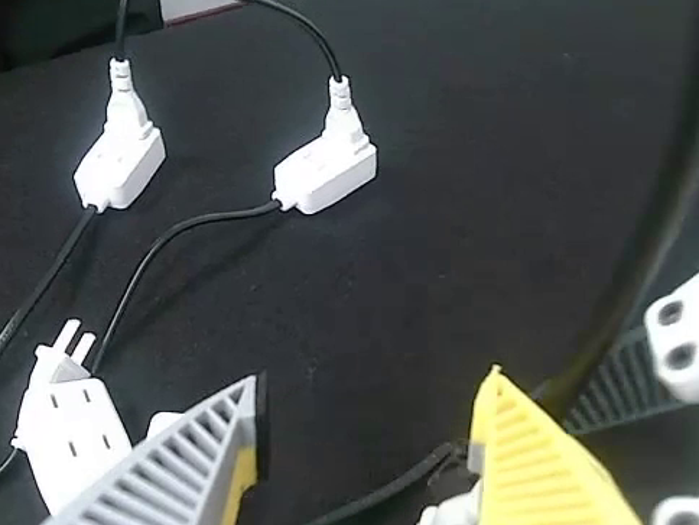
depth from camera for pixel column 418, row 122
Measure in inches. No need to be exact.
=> 15 in
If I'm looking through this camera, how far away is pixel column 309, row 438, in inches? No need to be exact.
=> 10 in
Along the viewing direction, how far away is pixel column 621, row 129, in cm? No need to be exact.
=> 38 cm
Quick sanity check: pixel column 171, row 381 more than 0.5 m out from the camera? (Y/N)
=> N
